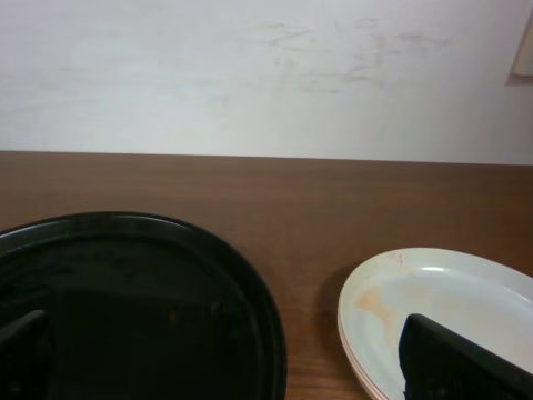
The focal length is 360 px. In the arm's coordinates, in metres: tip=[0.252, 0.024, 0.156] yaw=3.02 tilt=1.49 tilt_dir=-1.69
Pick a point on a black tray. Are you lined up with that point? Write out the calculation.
Black tray: pixel (97, 305)
Where the gripper would land if lowered straight down: below the image
Gap right in the image ≈ -0.122 m
Gap up in the image ≈ 0.172 m
Image right, in the arm's axes = (cos(yaw), sin(yaw)) = (cos(3.02), sin(3.02)) = (-0.993, 0.121)
Image up, in the arm's axes = (-sin(yaw), cos(yaw)) = (-0.121, -0.993)
Move = gap right × image right + gap up × image up = -0.122 × (-0.993, 0.121) + 0.172 × (-0.121, -0.993) = (0.100, -0.186) m
New position = tip + move = (0.252, 0.024) + (0.100, -0.186) = (0.352, -0.162) m
Length of the move = √(0.100² + (-0.186)²) = 0.211 m
Lined up (within 0.02 m)? 0.211 ≥ 0.02, so no
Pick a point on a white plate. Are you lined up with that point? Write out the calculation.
White plate: pixel (474, 295)
Where the gripper would land if lowered straight down: below the image
Gap right in the image ≈ 0.219 m
Gap up in the image ≈ 0.173 m
Image right, in the arm's axes = (cos(yaw), sin(yaw)) = (cos(3.02), sin(3.02)) = (-0.993, 0.121)
Image up, in the arm's axes = (-sin(yaw), cos(yaw)) = (-0.121, -0.993)
Move = gap right × image right + gap up × image up = 0.219 × (-0.993, 0.121) + 0.173 × (-0.121, -0.993) = (-0.238, -0.145) m
New position = tip + move = (0.252, 0.024) + (-0.238, -0.145) = (0.014, -0.121) m
Length of the move = √((-0.238)² + (-0.145)²) = 0.279 m
Lined up (within 0.02 m)? 0.279 ≥ 0.02, so no
